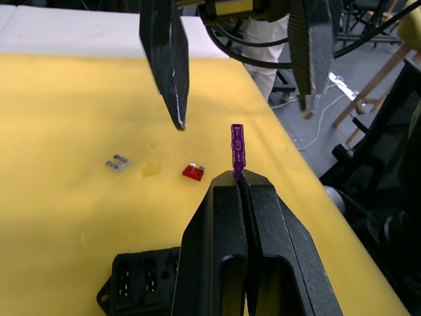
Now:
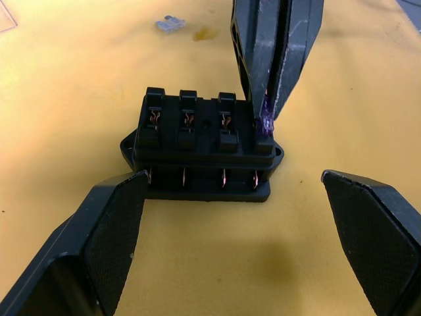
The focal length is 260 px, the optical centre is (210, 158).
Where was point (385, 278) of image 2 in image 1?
on the gripper
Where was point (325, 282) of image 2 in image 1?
out of view
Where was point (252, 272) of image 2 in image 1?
out of view
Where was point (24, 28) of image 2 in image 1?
out of view
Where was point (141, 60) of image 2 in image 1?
[99, 203]
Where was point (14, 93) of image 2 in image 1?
out of view
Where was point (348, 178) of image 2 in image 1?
on the gripper
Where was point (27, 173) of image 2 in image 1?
out of view
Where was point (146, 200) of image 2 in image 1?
out of view
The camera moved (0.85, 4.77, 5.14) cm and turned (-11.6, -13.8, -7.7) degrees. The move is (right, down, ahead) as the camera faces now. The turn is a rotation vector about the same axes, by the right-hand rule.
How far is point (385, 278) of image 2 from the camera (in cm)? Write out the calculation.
Match in image 1: it moves with the camera, so can't triangulate
Depth: about 6.5 cm
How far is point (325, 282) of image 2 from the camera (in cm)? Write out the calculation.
Match in image 1: out of view, so can't triangulate
Depth: about 10.0 cm
